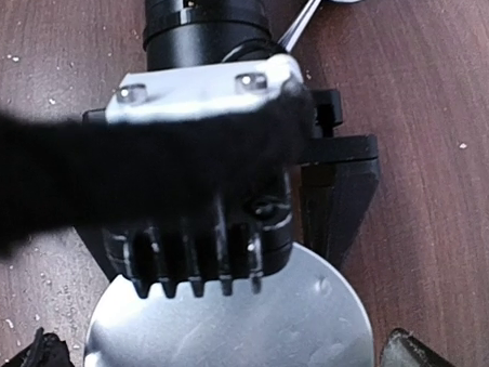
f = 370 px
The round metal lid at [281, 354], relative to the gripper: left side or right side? right
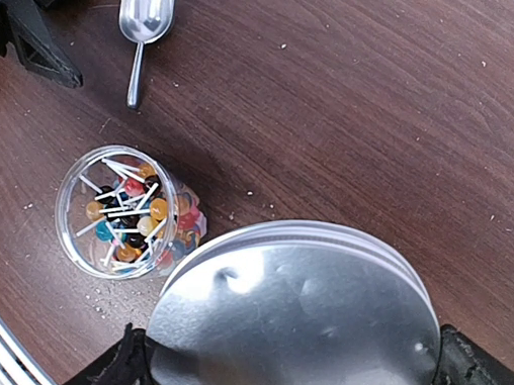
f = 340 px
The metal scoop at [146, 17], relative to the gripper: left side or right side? left
